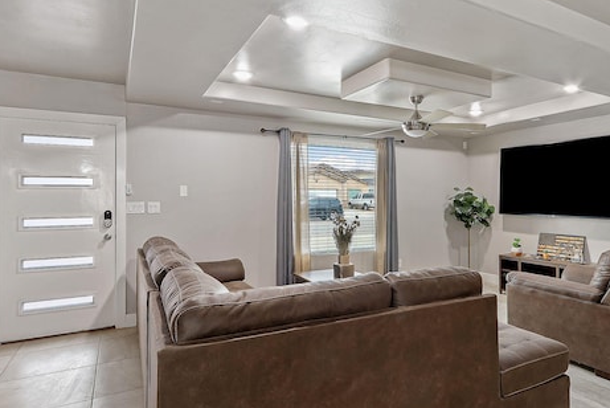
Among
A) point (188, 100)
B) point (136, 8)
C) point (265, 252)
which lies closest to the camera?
point (136, 8)

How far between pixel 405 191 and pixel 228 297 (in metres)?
5.00

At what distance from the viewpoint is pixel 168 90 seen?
157 inches

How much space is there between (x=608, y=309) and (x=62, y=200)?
16.5ft

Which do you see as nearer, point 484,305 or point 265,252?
point 484,305

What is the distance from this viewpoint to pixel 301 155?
5.42 metres

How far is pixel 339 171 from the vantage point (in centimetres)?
582

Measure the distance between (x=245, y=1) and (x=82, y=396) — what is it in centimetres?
284

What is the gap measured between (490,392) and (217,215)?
146 inches

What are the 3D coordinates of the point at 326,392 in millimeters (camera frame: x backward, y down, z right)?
(-1691, 789, 97)

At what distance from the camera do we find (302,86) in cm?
440

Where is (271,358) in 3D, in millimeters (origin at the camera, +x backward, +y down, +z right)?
(-1604, 605, -121)

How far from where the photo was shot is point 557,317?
3.10m

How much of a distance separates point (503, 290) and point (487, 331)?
4.16m

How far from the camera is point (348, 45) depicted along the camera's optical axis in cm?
317

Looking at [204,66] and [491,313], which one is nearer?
[491,313]

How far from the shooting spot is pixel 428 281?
6.42ft

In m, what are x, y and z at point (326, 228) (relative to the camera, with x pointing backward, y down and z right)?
(-5.72, 0.35, 0.33)

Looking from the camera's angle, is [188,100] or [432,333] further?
[188,100]

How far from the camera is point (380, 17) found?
7.28 feet

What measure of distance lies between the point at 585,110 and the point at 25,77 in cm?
612

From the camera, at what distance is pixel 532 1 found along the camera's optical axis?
219 cm

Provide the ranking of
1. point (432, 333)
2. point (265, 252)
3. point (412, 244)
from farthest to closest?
point (412, 244)
point (265, 252)
point (432, 333)
